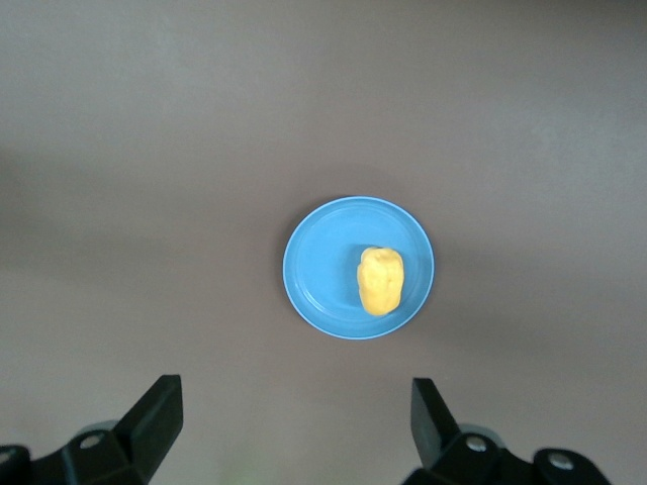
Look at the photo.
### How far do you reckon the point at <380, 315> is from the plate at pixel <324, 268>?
In the real scene, the point at <380, 315> and the plate at pixel <324, 268> are separated by 0.103 metres, point to point.

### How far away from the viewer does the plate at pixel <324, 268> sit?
The plate at pixel <324, 268> lies at roughly 0.530 metres from the camera.

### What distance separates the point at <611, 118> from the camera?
The camera sees the point at <611, 118> at a depth of 0.483 metres.

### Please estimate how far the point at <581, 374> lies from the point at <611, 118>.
The actual distance between the point at <581, 374> and the point at <611, 118> is close to 0.360 metres.

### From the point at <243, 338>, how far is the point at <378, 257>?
distance from the point at <243, 338> to the point at <378, 257> is roughly 0.234 metres

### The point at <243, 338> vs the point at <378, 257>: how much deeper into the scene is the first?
The range offset of the point at <243, 338> beyond the point at <378, 257> is 0.079 metres.

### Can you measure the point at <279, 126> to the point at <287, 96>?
Going straight from the point at <279, 126> to the point at <287, 96> covers 0.038 metres.

